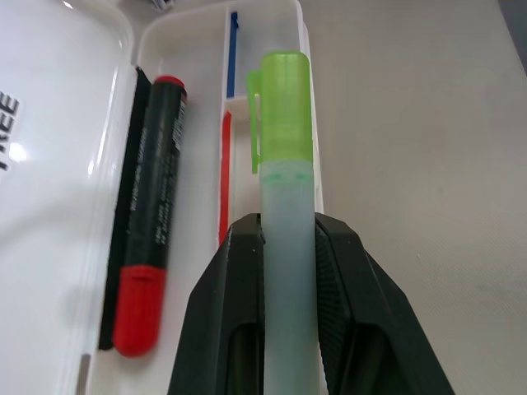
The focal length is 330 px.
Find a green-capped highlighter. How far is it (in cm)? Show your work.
Position in the image: (281, 84)
Opposite edges: (262, 224), (313, 222)
Apparent size = sqrt((313 - 262)**2 + (224 - 222)**2) = 51 px
True size ~ 1.4 cm
Depth = focal length * true size / apparent size = 330 * 1.4 / 51 = 9.1 cm
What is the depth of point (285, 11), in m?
0.168
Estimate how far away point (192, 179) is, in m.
0.151
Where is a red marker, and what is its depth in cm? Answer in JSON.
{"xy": [143, 271], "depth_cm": 12.3}
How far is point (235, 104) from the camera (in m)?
0.148
